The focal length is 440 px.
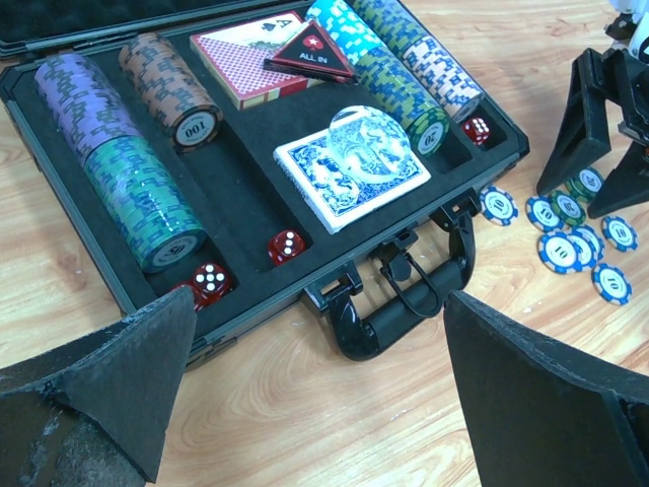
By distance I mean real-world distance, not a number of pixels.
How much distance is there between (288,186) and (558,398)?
215 mm

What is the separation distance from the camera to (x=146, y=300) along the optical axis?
0.723 feet

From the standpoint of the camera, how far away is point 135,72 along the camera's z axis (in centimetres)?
27.3

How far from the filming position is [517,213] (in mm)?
393

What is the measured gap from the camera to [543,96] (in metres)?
0.49

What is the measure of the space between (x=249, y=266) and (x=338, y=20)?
0.719ft

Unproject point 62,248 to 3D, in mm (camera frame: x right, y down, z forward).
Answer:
(-164, 3, 272)

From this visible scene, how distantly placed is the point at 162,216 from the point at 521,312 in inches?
10.95

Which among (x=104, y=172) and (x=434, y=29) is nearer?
(x=104, y=172)

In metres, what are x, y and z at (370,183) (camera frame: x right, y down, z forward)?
(0.030, -0.039, 0.284)

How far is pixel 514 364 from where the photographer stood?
97 mm

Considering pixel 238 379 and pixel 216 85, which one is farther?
pixel 216 85

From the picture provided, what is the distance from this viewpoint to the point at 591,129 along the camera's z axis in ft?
1.14

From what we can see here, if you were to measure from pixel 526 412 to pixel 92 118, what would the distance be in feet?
0.82

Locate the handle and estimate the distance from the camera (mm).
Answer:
(403, 304), 293 mm

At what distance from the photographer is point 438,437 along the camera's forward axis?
28.3cm

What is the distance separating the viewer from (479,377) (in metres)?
0.12

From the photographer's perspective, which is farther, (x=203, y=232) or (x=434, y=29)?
(x=434, y=29)
